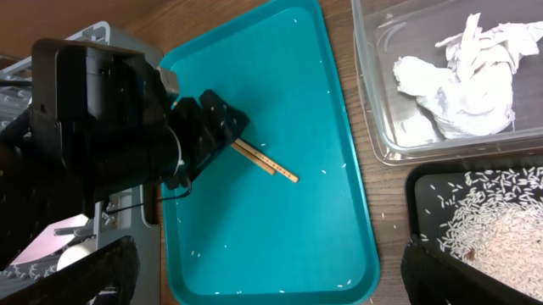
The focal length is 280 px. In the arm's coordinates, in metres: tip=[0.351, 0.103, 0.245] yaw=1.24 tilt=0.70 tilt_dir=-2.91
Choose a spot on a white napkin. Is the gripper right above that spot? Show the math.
White napkin: pixel (464, 90)
Where the gripper would land: (358, 211)
Offset right in the image ~ 0.107 m
Offset up in the image ~ 0.117 m
Image right, in the arm's axes = (cos(yaw), sin(yaw)) = (cos(1.24), sin(1.24)) = (0.325, 0.946)
Image up, in the arm's axes = (-sin(yaw), cos(yaw)) = (-0.946, 0.325)
Move = offset right * image right + offset up * image up = 0.107 * (0.325, 0.946) + 0.117 * (-0.946, 0.325) = (-0.076, 0.139) m
New position = tip + move = (0.351, 0.103) + (-0.076, 0.139) = (0.275, 0.242) m
Distance to move = sqrt((-0.076)**2 + 0.139**2) = 0.158 m
Lined up (within 0.02 m)? 0.158 >= 0.02, so no
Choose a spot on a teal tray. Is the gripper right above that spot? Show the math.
Teal tray: pixel (276, 233)
Where the gripper would land: (358, 211)
Offset right in the image ~ -0.104 m
Offset up in the image ~ -0.033 m
Image right, in the arm's axes = (cos(yaw), sin(yaw)) = (cos(1.24), sin(1.24)) = (0.325, 0.946)
Image up, in the arm's axes = (-sin(yaw), cos(yaw)) = (-0.946, 0.325)
Move = offset right * image right + offset up * image up = -0.104 * (0.325, 0.946) + (-0.033) * (-0.946, 0.325) = (-0.003, -0.109) m
New position = tip + move = (0.351, 0.103) + (-0.003, -0.109) = (0.348, -0.006) m
Distance to move = sqrt((-0.003)**2 + (-0.109)**2) = 0.109 m
Lined up (within 0.02 m)? 0.109 >= 0.02, so no
